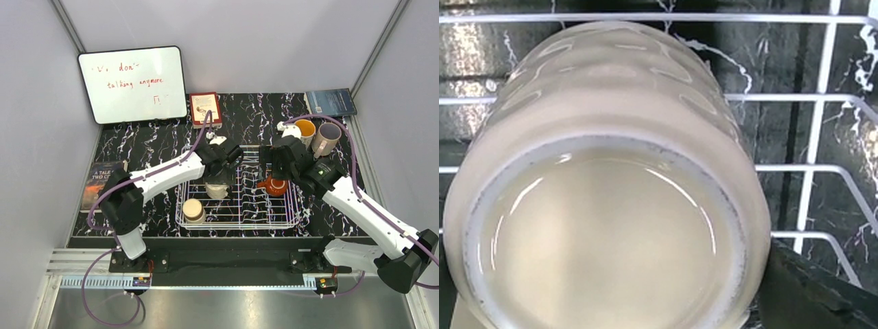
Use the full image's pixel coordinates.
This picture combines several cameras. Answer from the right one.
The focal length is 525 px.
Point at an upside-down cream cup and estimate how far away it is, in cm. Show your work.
Location: (608, 240)
Edge pixels: (447, 256), (746, 153)
Apparent span = √((746 - 447)² + (256 - 153)²) = 316 px
Physical span ≈ 7.7 cm
Depth = focal length × physical span / apparent span = 525 × 7.7 / 316 = 12.8 cm
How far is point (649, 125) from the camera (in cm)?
11.9
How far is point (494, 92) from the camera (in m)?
0.219
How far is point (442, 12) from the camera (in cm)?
20.6
